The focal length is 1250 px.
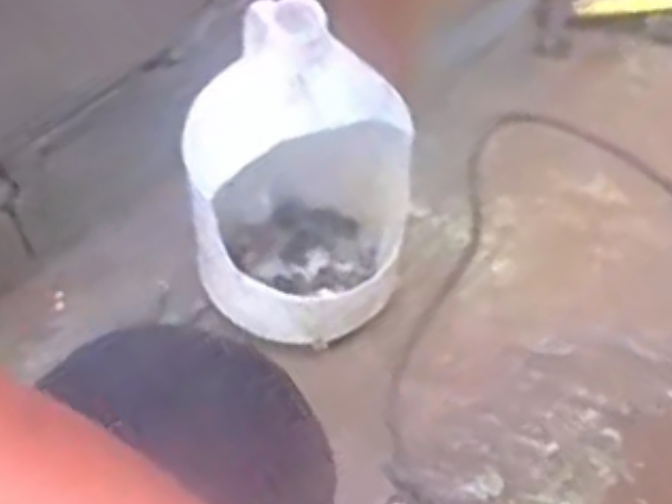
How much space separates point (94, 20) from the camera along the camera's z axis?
0.92 metres

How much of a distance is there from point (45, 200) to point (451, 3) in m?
0.37

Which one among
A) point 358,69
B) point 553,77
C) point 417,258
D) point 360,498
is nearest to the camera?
point 358,69

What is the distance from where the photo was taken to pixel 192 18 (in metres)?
0.98

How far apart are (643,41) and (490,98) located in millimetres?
149

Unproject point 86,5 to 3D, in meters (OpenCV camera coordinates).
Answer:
(-0.180, -0.178, 0.902)

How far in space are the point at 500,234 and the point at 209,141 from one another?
1.015 ft

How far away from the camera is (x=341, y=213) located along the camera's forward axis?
1.04 metres

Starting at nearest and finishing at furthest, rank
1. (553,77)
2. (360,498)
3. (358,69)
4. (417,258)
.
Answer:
(358,69), (360,498), (417,258), (553,77)

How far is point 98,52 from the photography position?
0.94 meters

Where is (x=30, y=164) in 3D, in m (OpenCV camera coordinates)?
(-0.235, -0.067, 0.963)

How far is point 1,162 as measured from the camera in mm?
944

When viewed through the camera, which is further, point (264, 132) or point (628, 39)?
point (628, 39)

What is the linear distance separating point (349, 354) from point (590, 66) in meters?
0.36

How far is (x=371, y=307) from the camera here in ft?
3.16

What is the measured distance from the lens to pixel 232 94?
0.81 m

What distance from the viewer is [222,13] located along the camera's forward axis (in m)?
1.00

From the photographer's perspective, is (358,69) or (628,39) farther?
(628,39)

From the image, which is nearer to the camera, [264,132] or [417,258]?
[264,132]

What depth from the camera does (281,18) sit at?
775mm

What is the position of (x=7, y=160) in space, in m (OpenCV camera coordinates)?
(-0.248, -0.069, 0.944)

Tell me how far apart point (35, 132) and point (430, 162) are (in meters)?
0.36

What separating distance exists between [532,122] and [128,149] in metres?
0.36
